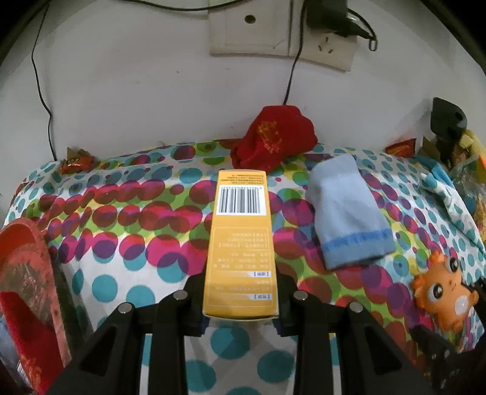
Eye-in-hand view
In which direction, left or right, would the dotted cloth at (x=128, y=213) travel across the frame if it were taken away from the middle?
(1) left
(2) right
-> 1
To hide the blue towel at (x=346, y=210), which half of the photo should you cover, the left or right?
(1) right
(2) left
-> 1
